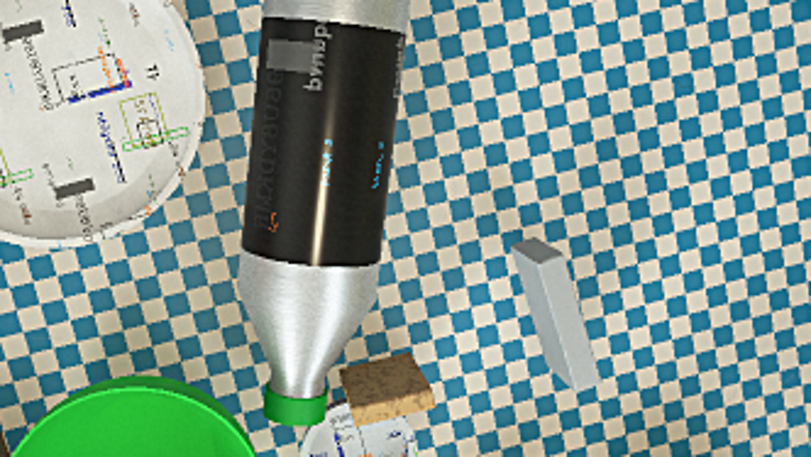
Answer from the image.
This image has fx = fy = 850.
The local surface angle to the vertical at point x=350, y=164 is 72°.
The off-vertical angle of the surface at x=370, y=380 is 0°.
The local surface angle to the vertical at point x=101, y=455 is 90°.
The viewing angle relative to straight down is 15°.
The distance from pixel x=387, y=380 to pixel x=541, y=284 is 8.7 cm.
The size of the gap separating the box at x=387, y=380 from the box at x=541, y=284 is 6.7 cm.
